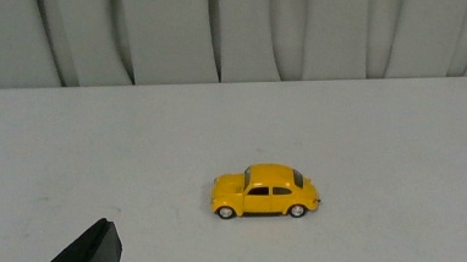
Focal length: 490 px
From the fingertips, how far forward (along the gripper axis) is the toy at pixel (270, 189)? Approximately 11.2 inches
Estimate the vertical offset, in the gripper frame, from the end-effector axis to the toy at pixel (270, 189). 8.7 inches down
